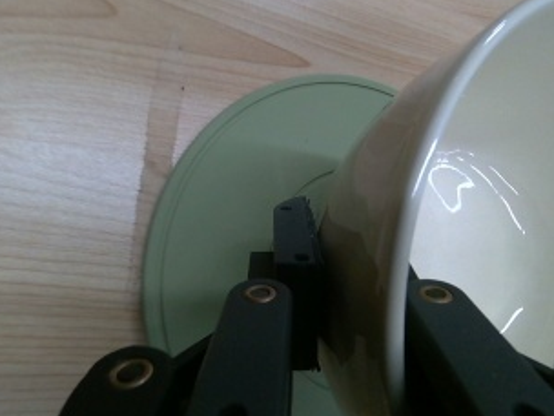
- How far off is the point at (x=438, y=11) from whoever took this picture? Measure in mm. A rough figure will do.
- 191 millimetres.
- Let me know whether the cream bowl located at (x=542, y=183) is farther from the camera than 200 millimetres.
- No.
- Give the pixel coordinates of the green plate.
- (x=237, y=183)
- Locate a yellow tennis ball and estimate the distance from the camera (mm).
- Yellow tennis ball not found.
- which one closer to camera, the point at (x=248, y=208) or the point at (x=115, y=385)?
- The point at (x=115, y=385).
